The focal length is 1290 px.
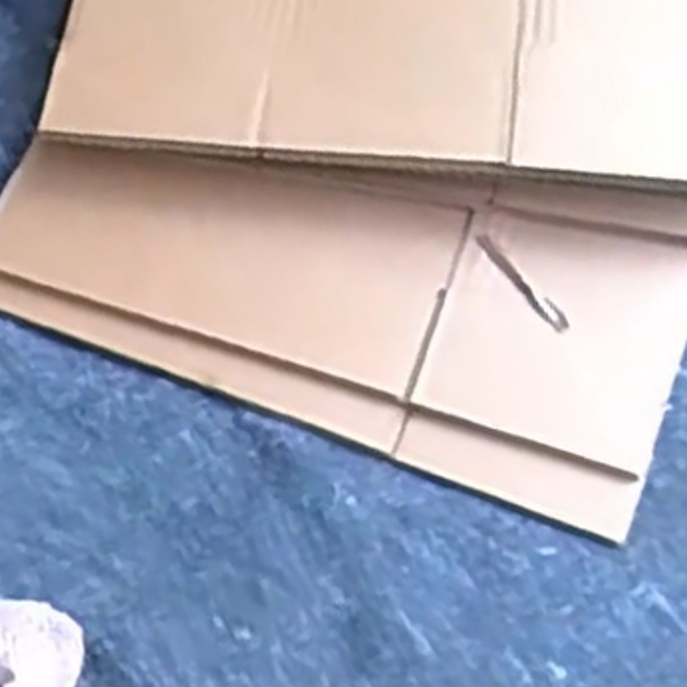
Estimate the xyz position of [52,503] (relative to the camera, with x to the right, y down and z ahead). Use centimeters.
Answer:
(-15.5, 8.5, 68.4)

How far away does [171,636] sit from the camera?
0.644 metres

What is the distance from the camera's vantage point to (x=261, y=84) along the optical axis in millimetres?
720

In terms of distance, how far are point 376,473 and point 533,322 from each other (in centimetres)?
11.8

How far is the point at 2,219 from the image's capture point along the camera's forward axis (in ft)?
2.376

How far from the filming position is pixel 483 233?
0.721 meters

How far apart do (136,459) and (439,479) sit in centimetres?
16.3

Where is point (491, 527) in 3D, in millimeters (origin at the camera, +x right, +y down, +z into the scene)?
(75, 94, 674)

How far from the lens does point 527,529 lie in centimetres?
67.3

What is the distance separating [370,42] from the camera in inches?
28.75

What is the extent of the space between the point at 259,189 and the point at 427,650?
0.869 ft

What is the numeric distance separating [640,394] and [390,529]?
0.149 metres

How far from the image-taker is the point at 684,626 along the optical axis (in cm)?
65.5

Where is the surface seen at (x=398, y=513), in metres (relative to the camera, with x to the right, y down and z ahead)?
(0.028, 0.088, 0.677)

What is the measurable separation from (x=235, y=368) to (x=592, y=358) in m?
0.191

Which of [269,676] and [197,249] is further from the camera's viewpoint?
[197,249]

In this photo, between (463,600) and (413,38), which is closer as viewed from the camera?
(463,600)

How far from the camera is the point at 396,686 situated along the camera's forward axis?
639mm

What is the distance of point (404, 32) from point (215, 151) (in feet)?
0.420

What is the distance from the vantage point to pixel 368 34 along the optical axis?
73.2 cm
